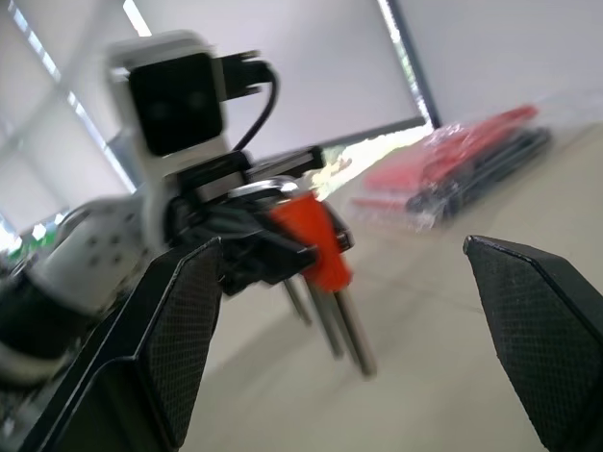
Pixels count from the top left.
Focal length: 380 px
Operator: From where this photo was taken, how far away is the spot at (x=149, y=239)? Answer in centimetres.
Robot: roughly 19.0 centimeters
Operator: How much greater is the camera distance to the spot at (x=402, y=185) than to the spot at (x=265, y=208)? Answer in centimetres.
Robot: roughly 38.7 centimeters
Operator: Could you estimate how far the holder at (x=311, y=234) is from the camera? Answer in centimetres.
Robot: roughly 11.9 centimeters
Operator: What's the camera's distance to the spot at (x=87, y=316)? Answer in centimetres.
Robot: roughly 23.7 centimeters
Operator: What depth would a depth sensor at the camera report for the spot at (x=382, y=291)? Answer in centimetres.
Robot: roughly 41.9 centimeters
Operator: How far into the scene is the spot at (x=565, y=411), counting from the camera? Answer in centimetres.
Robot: roughly 6.5 centimeters
